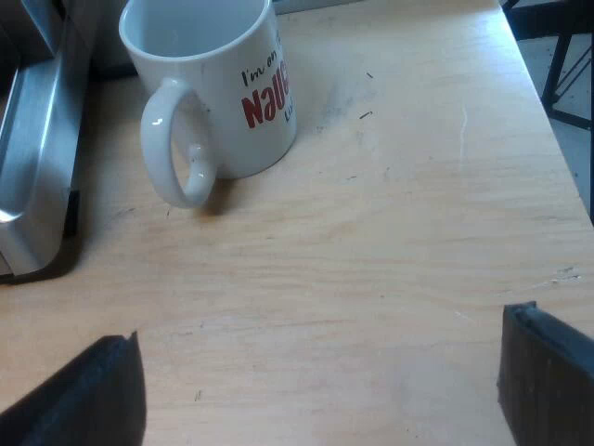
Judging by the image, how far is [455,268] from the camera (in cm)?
29.7

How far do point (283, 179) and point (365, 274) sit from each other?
83 mm

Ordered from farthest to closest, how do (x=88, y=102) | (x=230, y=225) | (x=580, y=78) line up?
(x=580, y=78) → (x=88, y=102) → (x=230, y=225)

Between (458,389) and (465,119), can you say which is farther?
(465,119)

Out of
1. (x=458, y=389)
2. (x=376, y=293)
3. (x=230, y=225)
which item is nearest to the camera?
(x=458, y=389)

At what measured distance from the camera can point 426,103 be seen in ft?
1.193

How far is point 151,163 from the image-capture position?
280 millimetres

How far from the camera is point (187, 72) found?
278 millimetres

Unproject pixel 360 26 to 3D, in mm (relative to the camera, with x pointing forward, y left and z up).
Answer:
(414, -40, 150)

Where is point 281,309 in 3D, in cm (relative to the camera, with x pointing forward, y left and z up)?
(29.8, 1.3, -4.0)

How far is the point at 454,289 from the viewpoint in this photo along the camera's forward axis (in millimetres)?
291

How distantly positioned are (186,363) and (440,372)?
0.126 meters

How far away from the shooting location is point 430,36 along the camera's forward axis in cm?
39.8

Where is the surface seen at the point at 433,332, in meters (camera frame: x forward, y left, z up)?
(0.280, -0.063, -0.049)

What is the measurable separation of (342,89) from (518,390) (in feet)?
1.006

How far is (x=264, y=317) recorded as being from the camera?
297 millimetres

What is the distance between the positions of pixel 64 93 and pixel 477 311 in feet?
0.898

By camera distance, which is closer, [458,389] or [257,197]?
[458,389]

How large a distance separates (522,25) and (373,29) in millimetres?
1180

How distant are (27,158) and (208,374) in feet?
0.507

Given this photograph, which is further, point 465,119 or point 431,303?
point 465,119

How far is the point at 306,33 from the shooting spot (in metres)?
0.418

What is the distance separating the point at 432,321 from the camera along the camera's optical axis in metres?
0.283
